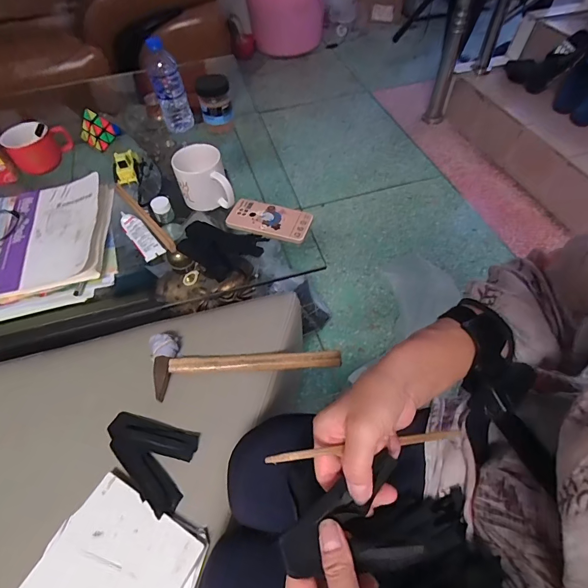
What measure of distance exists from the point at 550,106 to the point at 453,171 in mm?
393

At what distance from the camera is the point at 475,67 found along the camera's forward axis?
1.598 m

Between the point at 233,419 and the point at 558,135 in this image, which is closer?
the point at 233,419

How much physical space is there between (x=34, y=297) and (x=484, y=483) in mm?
688

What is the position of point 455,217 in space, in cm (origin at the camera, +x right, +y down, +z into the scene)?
(56.6, -26.7, 128.0)

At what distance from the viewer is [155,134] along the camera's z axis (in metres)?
1.100

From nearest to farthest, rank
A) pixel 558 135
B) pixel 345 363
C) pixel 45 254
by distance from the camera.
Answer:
pixel 45 254 → pixel 345 363 → pixel 558 135

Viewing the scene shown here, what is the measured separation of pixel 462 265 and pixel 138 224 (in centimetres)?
96.5

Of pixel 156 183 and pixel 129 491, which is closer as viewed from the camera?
pixel 129 491

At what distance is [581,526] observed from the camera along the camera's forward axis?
0.774ft

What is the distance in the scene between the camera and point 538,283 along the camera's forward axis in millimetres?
343

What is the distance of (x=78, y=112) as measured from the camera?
206.7 centimetres

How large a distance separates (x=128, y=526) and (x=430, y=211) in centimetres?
126.0

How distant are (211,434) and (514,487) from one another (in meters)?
0.372

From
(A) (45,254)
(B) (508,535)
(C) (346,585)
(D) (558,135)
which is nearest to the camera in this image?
(C) (346,585)

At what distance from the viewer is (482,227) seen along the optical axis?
1262mm

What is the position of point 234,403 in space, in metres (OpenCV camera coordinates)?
(-0.090, 0.165, 0.551)

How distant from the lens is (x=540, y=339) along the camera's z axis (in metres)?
0.327

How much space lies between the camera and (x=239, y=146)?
1.442m

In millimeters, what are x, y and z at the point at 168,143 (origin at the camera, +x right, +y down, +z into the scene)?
(-382, -460, 1119)

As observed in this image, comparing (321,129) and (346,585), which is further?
(321,129)

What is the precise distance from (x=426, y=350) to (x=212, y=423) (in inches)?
13.62

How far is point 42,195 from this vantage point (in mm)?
727
